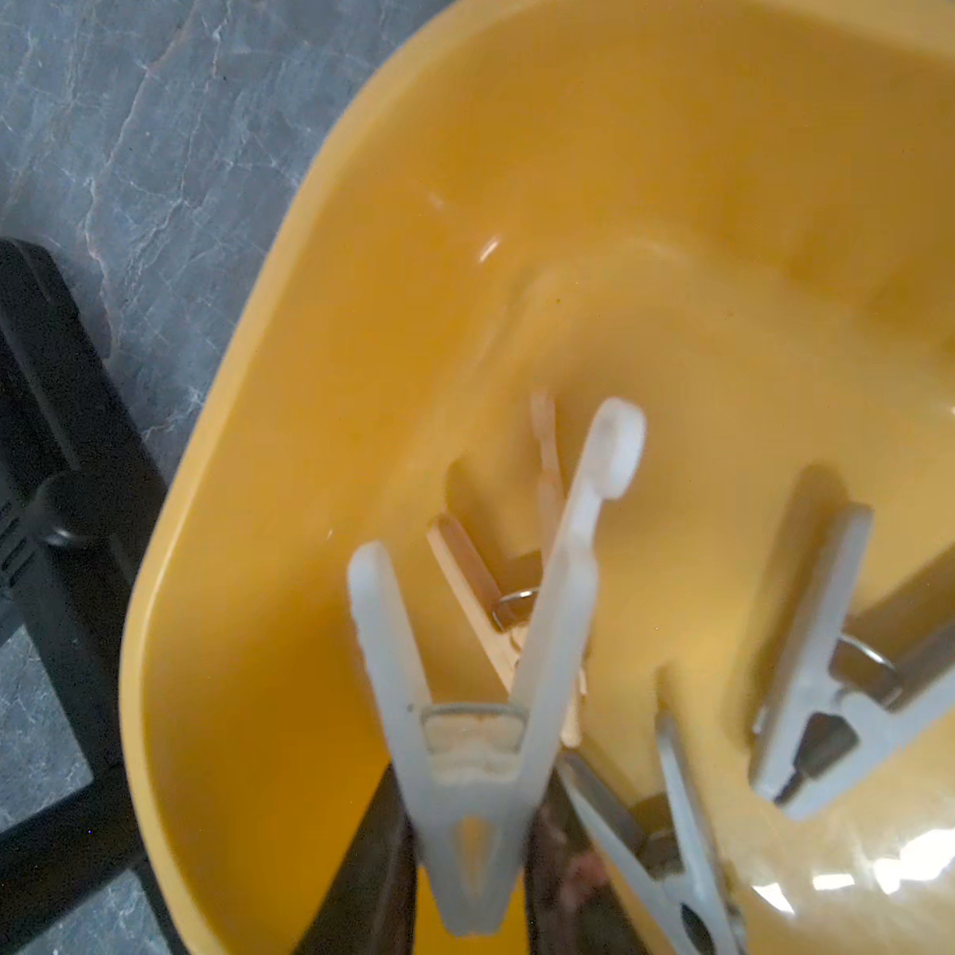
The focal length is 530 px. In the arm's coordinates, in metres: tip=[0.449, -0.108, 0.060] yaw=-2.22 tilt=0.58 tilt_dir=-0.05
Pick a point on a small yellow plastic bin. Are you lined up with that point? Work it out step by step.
Small yellow plastic bin: pixel (735, 207)
Where the gripper would land: (483, 783)
Gap right in the picture ≈ 0.041 m
Gap up in the picture ≈ 0.098 m
Picture right, in the arm's axes = (cos(yaw), sin(yaw)) = (cos(-2.22), sin(-2.22)) = (-0.605, -0.797)
Picture up, in the arm's axes = (-sin(yaw), cos(yaw)) = (0.797, -0.605)
Move = gap right × picture right + gap up × picture up = 0.041 × (-0.605, -0.797) + 0.098 × (0.797, -0.605) = (0.053, -0.092) m
Target = tip + move = (0.449, -0.108) + (0.053, -0.092) = (0.502, -0.200) m
Length of the move = √(0.053² + (-0.092)²) = 0.106 m
Lined up (within 0.02 m)? 0.106 ≥ 0.02, so no
